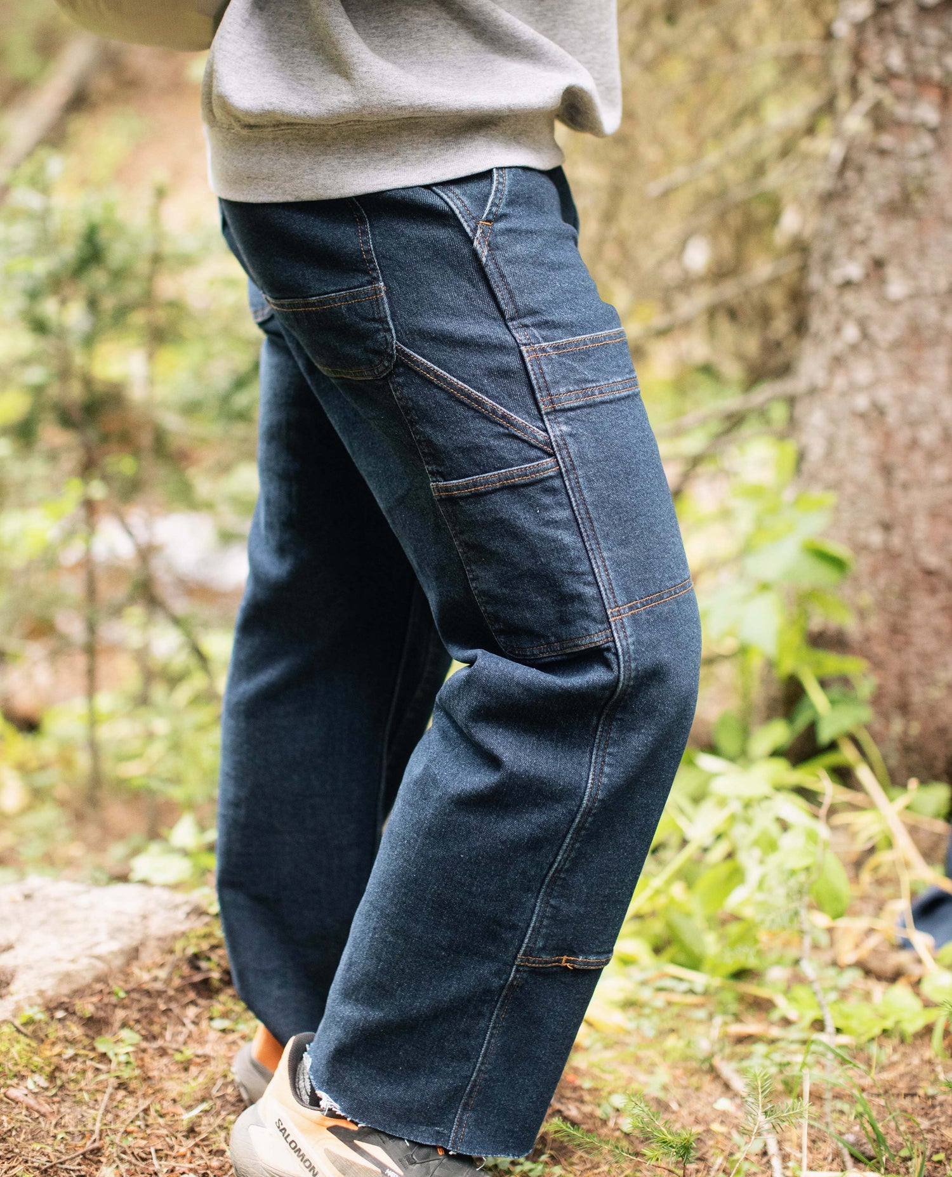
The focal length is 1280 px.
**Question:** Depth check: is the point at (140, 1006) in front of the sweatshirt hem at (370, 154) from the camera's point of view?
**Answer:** no

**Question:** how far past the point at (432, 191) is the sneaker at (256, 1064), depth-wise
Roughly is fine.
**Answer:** The gap is 28 cm.

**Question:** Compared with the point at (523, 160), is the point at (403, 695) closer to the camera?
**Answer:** no

